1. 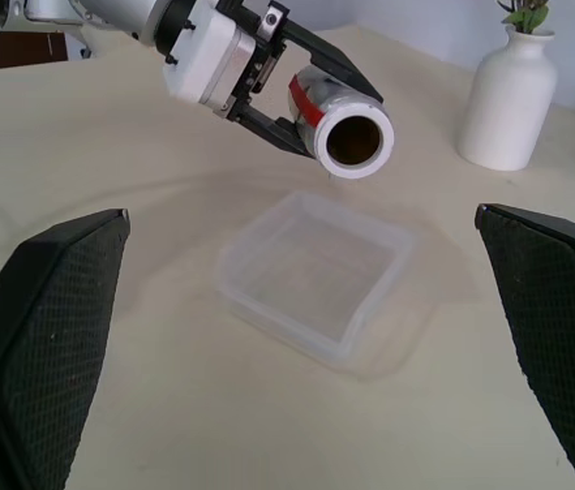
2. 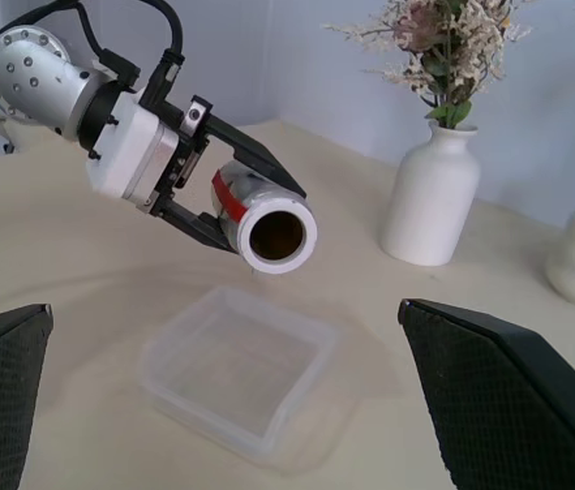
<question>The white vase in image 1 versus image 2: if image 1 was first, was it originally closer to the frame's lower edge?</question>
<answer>no</answer>
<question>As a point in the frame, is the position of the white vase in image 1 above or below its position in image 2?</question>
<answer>above</answer>
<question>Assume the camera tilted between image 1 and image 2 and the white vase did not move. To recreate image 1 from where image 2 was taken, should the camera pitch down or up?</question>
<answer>down</answer>
